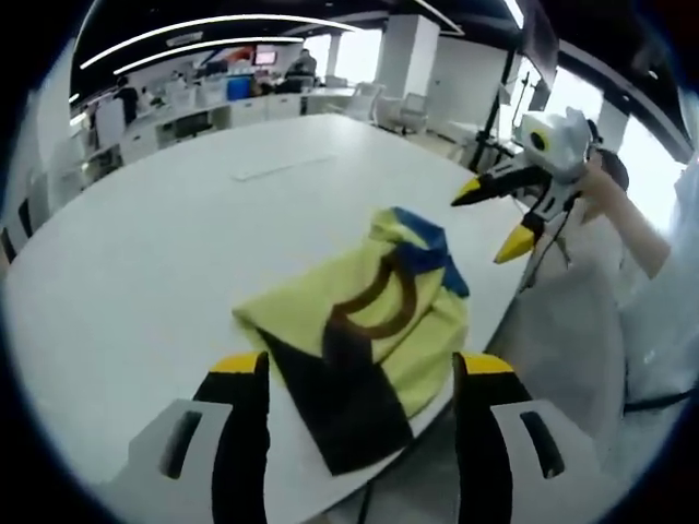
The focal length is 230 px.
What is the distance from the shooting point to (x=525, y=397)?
6.0 centimetres

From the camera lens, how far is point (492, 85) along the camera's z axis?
3.031 metres

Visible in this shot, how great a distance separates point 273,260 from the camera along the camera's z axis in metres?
0.318

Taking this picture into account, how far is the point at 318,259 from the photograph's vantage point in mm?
333

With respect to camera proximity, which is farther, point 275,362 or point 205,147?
point 205,147

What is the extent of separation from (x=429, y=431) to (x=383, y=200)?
0.427 metres

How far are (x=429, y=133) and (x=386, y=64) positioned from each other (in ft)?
6.370

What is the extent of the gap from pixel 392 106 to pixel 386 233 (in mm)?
3672

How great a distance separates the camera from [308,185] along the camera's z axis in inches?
19.29

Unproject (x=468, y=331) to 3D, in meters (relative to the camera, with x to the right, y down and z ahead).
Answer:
(0.146, 0.099, 0.277)

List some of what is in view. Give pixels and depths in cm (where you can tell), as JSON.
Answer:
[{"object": "white oval table", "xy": [153, 239]}, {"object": "thin pale strip", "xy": [284, 167], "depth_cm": 54.3}, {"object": "crumpled yellow garment", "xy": [365, 317], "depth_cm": 26.3}]

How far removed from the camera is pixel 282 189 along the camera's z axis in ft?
1.514

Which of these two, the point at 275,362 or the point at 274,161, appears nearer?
the point at 275,362

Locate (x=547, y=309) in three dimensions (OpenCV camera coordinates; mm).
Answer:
(356, 98, 323)

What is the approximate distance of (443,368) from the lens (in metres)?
0.234

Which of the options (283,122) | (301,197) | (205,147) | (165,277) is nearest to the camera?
(165,277)

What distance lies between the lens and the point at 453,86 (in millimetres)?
3579

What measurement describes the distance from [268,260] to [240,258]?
0.143ft
